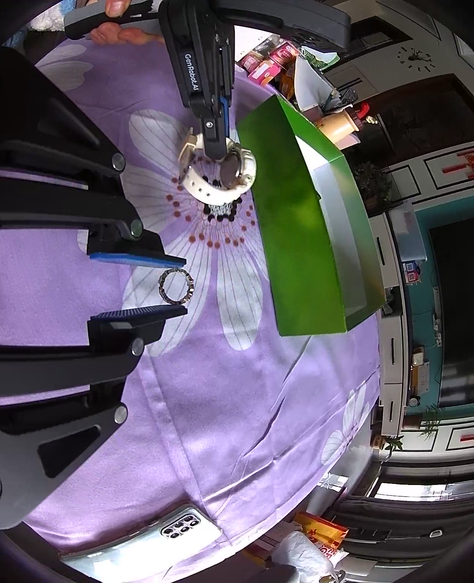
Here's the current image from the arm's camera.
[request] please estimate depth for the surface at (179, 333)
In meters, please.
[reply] About 0.154 m.
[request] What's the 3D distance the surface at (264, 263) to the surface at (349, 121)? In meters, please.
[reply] About 0.413 m.
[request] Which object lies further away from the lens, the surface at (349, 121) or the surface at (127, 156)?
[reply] The surface at (349, 121).
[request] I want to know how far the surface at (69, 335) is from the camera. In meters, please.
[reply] About 0.104 m.
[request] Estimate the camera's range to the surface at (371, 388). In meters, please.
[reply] About 0.421 m.
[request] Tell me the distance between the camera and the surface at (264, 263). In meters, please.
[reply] About 0.227 m.
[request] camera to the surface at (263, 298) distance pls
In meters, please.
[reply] About 0.216 m.
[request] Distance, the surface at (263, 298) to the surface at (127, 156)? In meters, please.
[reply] About 0.179 m.
